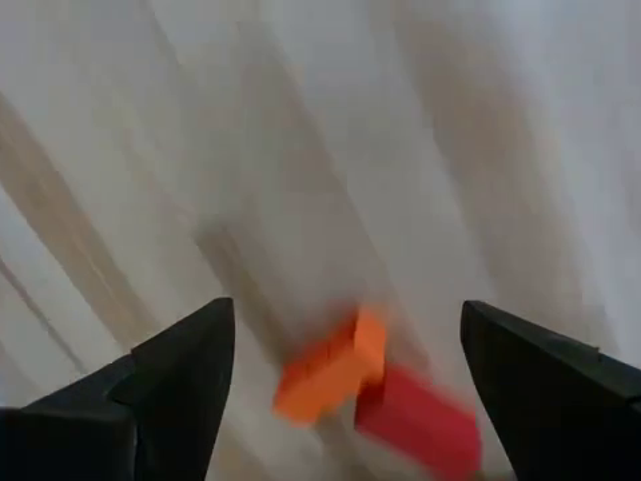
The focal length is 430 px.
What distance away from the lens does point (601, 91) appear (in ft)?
0.56

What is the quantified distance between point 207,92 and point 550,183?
156mm

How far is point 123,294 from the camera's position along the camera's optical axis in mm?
253

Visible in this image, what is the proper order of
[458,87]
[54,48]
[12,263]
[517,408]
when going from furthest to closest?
[12,263]
[54,48]
[458,87]
[517,408]

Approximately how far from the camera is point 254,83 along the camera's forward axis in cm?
19.1

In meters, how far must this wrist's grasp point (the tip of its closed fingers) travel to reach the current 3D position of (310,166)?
0.11

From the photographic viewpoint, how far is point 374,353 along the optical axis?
0.679ft

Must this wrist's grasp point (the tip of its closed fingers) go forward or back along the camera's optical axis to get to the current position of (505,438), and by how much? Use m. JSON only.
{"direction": "back", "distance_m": 0.021}

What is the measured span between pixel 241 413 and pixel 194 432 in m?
0.21

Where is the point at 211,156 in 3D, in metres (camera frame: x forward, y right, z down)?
(0.208, -0.053, -0.040)

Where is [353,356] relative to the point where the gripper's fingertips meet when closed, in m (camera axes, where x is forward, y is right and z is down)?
(0.095, 0.007, 0.035)

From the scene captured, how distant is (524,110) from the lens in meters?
0.18

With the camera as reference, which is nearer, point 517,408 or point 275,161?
point 517,408

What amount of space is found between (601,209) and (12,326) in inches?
13.65

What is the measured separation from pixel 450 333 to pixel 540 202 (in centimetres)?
7.9

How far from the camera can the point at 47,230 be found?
0.24 meters

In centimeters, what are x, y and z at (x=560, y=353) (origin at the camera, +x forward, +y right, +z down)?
(7.6, 4.2, 2.0)

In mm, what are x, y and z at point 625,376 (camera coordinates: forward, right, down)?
(68, 48, 21)

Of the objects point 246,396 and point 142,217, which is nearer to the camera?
point 142,217

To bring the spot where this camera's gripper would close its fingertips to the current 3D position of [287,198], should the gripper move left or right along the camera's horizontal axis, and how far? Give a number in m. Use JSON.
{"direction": "left", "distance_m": 0.024}

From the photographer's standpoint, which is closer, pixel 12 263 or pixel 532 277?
pixel 532 277

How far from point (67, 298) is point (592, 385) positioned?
0.28 m

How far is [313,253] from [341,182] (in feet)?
0.13

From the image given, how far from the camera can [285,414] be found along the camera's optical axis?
22.8cm

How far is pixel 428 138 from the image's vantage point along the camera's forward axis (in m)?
0.19

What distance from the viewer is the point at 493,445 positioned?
0.25 meters

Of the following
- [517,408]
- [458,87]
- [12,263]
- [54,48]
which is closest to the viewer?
[517,408]
